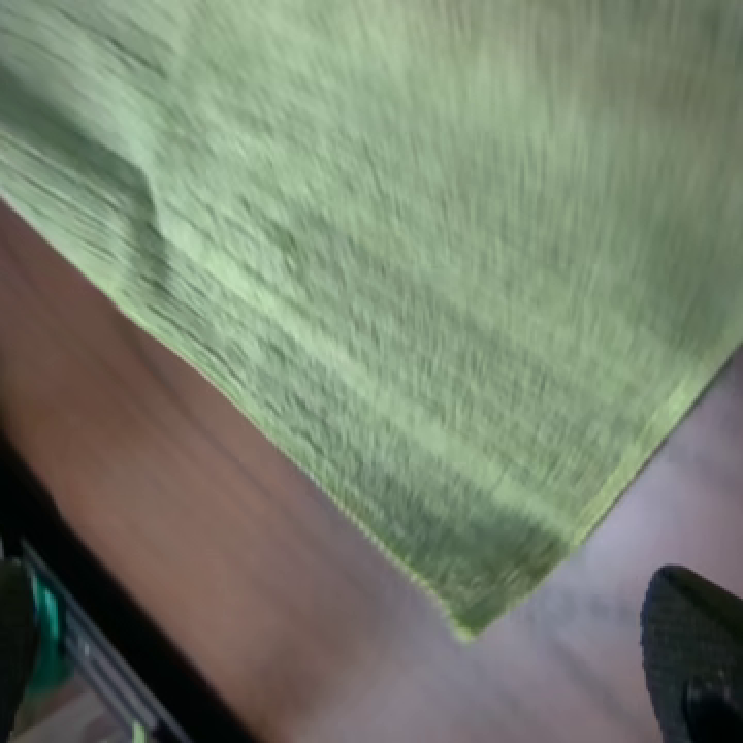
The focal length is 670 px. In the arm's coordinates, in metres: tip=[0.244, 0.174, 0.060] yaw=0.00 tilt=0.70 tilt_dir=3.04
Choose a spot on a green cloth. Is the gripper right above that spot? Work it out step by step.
Green cloth: at (455, 213)
Going straight down, the gripper lands at: (544, 439)
Offset right in the picture ≈ -0.025 m
Offset up in the picture ≈ 0.046 m
Picture right, in the arm's axes = (cos(yaw), sin(yaw)) = (cos(0.00), sin(0.00)) = (1.000, 0.000)
Picture up, in the arm's axes = (-sin(yaw), cos(yaw)) = (0.000, 1.000)
Move = offset right × picture right + offset up × picture up = -0.025 × (1.000, 0.000) + 0.046 × (0.000, 1.000) = (-0.025, 0.046) m
Target = tip + move = (0.244, 0.174) + (-0.025, 0.046) = (0.219, 0.220) m
Distance to move = √((-0.025)² + 0.046²) = 0.052 m
Lined up (within 0.02 m)? 0.052 ≥ 0.02, so no
